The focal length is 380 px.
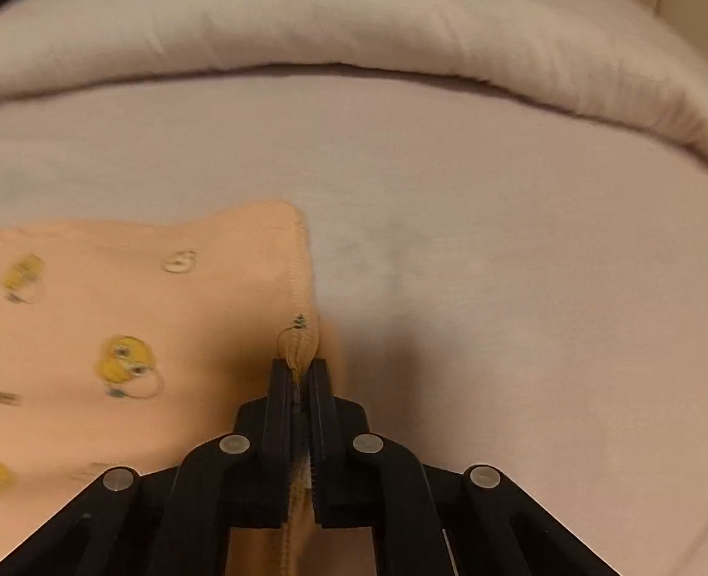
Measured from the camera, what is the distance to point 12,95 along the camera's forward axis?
191 mm

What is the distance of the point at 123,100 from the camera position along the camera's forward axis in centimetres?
20.6

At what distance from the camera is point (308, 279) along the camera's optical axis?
14.5cm

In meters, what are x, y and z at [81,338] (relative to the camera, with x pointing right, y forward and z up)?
(-0.101, 0.114, -0.020)

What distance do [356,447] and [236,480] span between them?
2.7cm

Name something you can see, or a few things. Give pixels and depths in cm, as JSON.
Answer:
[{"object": "rolled-back duvet", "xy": [302, 18], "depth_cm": 17.4}]

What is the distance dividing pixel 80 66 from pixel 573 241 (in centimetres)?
33.3

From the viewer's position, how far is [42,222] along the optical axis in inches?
5.54

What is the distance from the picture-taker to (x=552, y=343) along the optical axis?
0.477 feet

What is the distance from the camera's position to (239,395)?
11.3 cm

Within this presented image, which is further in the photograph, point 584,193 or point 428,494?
point 584,193

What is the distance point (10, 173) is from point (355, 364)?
260mm

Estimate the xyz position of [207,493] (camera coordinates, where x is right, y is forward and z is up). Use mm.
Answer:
(-26, 59, -39)

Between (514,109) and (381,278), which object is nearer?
(381,278)

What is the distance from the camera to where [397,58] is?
196mm

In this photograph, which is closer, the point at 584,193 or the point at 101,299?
the point at 101,299

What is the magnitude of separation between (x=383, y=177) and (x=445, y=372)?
0.326 ft

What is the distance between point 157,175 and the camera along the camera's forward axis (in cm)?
17.3
